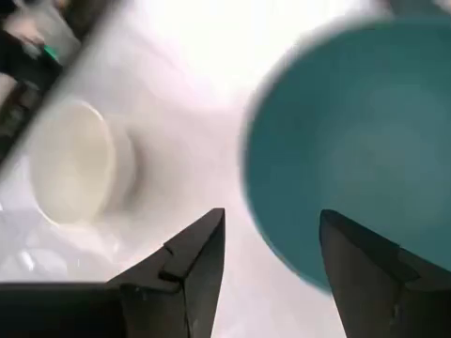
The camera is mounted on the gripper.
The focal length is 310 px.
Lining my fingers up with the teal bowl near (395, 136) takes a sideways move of 0.094m to the right.
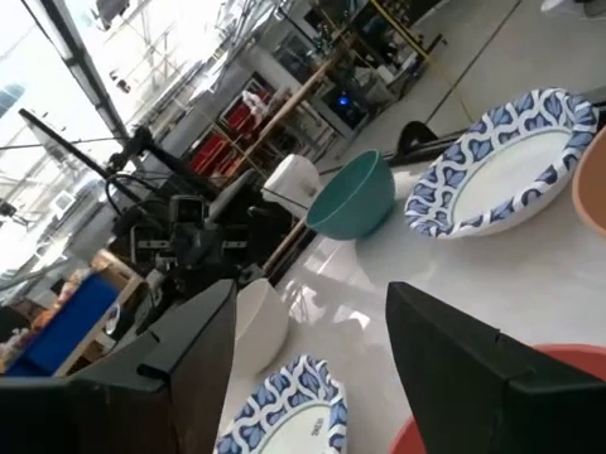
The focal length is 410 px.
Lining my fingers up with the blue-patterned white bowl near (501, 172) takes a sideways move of 0.214m to the right.
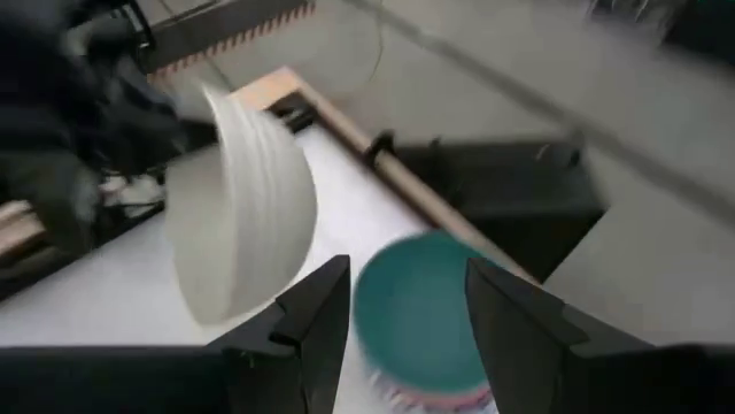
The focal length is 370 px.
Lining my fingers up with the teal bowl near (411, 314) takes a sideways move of 0.029m to the right.
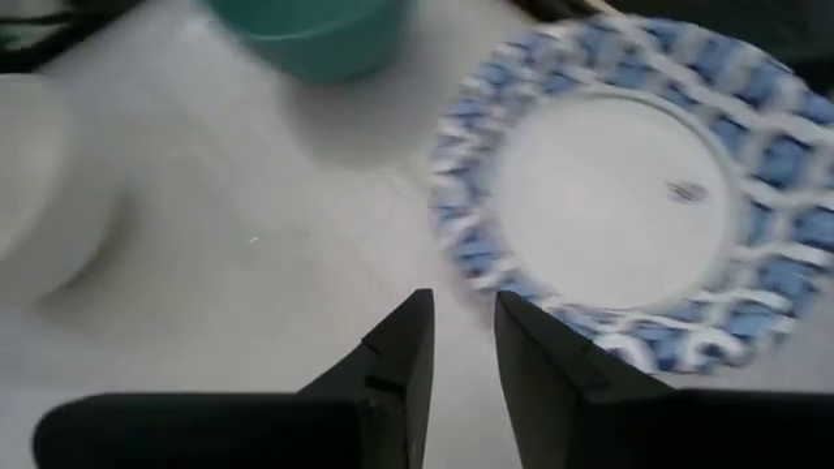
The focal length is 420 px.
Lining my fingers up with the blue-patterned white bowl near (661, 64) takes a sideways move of 0.126m to the right.
